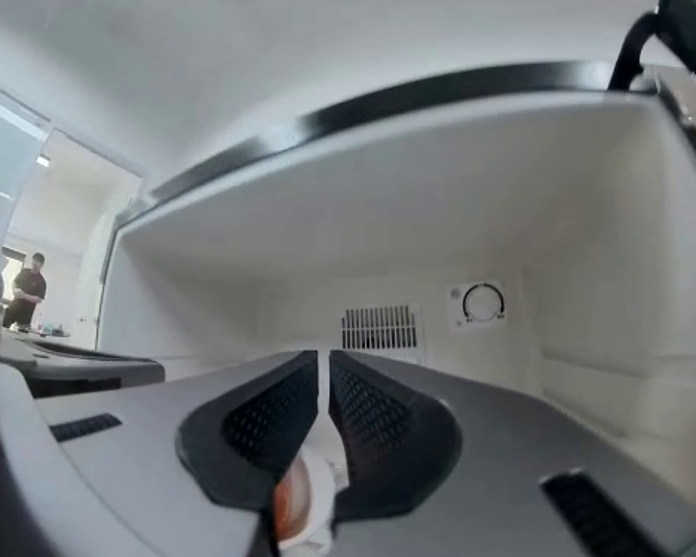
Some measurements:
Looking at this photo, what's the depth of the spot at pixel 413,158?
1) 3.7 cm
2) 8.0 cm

2

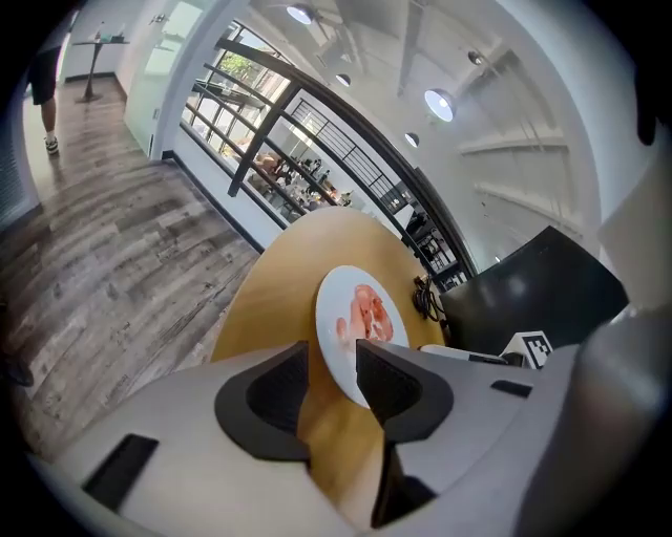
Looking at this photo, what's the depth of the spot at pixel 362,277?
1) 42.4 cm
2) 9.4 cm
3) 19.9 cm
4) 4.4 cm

3

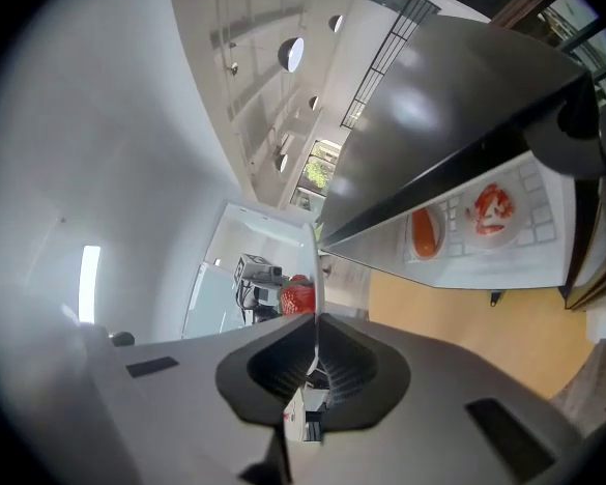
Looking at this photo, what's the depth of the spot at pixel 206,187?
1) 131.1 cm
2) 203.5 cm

2

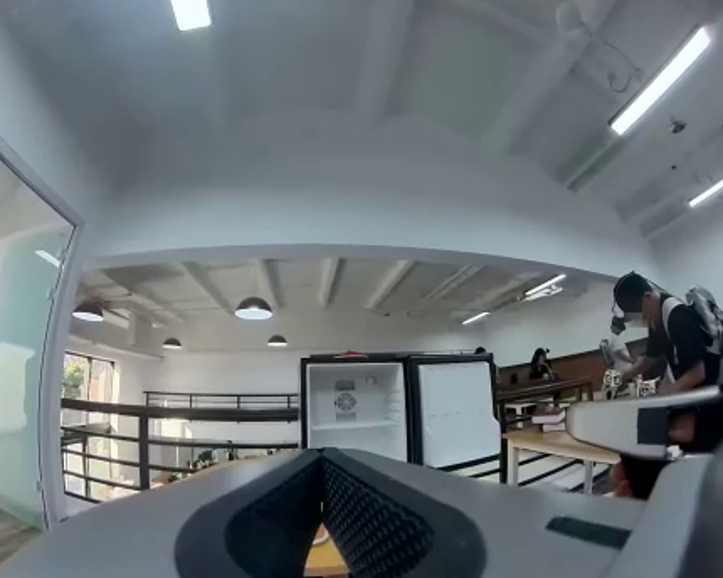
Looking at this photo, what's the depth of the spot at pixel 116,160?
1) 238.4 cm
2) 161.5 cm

2

